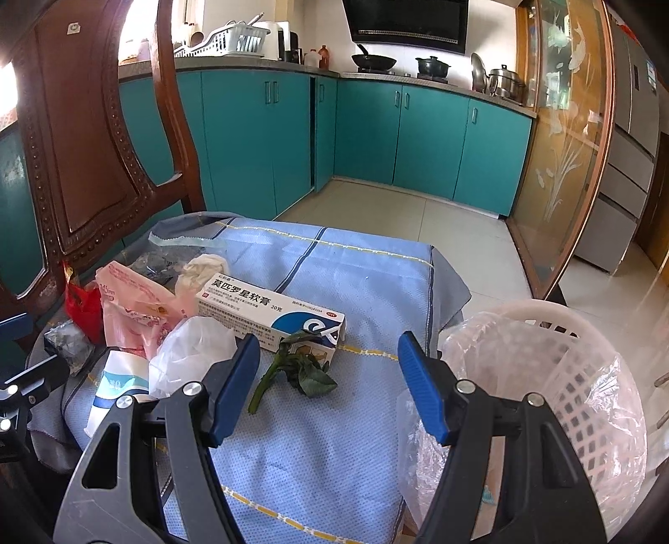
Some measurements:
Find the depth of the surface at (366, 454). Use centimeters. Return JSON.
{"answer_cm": 14}

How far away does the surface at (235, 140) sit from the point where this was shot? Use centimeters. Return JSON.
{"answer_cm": 79}

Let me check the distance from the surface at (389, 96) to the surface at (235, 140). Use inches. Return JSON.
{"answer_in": 41}

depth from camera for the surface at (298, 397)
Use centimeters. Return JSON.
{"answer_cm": 18}

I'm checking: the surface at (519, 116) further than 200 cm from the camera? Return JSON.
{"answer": false}

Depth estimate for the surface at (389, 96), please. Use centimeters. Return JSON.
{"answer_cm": 128}

